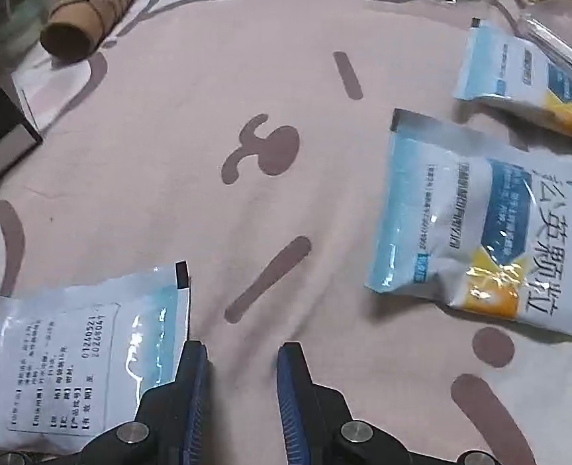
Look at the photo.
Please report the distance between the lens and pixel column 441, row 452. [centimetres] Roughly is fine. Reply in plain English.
Pixel column 441, row 452 is at a depth of 10cm.
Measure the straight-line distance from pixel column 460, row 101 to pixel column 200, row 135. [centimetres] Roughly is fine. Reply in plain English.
The segment joining pixel column 460, row 101 and pixel column 200, row 135 has a length of 11cm.
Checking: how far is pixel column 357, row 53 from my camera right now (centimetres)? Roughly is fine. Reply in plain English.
The estimated depth of pixel column 357, row 53 from the camera is 18cm.
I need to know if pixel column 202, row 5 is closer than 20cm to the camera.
No
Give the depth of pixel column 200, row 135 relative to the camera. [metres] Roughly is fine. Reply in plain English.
Pixel column 200, row 135 has a depth from the camera of 0.17m.
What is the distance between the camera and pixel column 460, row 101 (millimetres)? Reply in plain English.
In this image, the depth of pixel column 460, row 101 is roughly 156mm.
